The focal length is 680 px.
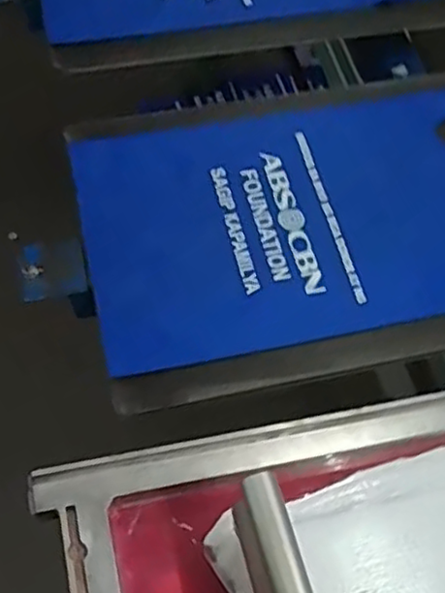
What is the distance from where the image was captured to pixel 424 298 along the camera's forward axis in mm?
728

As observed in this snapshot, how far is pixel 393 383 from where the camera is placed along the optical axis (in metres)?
0.698

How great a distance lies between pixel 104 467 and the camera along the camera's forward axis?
57.2 cm

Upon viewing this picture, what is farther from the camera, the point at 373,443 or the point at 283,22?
the point at 283,22

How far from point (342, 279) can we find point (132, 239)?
0.245 m

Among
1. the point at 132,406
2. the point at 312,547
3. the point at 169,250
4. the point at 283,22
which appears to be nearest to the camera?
the point at 312,547

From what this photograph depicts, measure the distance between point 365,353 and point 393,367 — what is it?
3.4cm

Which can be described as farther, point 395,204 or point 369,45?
point 369,45

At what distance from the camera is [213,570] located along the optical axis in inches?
21.44

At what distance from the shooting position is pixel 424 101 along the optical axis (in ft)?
3.023

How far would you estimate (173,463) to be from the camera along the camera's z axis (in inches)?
22.84

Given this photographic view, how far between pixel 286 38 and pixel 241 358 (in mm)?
554

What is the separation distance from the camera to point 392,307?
725 millimetres

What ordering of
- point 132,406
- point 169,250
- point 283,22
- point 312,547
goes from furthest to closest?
point 283,22, point 169,250, point 132,406, point 312,547

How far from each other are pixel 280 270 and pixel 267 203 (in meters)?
0.096

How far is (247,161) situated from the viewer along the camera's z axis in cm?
84.3

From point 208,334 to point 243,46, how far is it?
50.3cm

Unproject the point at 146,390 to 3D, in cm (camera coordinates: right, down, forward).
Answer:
(-7.5, 9.4, 67.2)

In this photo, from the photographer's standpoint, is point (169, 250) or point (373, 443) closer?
point (373, 443)

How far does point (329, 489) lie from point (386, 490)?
53 millimetres

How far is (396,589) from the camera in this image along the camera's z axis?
1.765 ft

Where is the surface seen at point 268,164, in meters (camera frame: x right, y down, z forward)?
(0.056, -0.153, 0.849)

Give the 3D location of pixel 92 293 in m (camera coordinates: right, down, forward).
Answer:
(-0.144, 0.000, 0.779)
